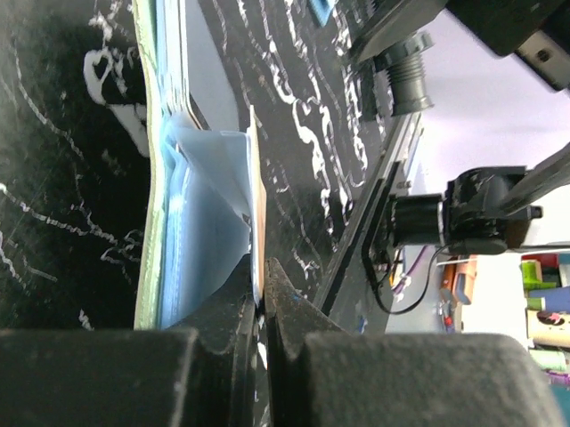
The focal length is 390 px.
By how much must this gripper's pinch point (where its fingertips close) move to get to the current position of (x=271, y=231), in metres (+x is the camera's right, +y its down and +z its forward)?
(0.000, -0.007, 0.105)

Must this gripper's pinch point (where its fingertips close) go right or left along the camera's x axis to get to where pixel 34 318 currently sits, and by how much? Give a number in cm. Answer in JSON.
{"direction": "left", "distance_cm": 7.3}

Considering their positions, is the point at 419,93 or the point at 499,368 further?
the point at 419,93

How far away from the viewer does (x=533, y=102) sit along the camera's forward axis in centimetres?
61.6

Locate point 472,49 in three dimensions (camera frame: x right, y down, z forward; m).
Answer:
(0.286, -0.251, 0.600)

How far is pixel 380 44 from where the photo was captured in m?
0.157

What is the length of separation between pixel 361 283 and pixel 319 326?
336mm

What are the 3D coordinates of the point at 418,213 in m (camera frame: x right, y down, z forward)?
(0.155, 0.001, 0.456)

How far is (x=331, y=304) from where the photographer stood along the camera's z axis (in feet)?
1.110

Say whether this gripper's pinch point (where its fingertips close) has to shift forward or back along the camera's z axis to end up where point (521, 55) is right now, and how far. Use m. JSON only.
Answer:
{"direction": "forward", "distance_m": 0.044}

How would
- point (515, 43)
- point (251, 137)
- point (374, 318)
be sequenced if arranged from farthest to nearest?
point (374, 318) → point (515, 43) → point (251, 137)

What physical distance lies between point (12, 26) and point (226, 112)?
0.370ft

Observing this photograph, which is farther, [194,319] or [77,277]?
[77,277]

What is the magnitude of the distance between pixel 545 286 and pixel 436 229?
3.033 meters

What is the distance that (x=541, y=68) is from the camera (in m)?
0.190

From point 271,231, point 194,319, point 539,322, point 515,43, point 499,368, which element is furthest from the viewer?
point 539,322

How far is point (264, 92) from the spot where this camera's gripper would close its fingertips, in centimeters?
14.6

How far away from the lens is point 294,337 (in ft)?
0.240

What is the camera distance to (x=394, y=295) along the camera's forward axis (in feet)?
1.640

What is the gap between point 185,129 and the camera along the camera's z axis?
4.14 inches

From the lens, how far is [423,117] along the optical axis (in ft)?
2.294

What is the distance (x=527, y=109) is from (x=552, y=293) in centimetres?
272.6

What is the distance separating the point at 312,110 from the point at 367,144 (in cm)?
14.4

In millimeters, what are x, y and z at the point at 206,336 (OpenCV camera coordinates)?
(-15, 23, 72)

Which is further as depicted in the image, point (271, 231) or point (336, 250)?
point (336, 250)

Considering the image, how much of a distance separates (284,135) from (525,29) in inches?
5.90

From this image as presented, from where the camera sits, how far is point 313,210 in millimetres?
311
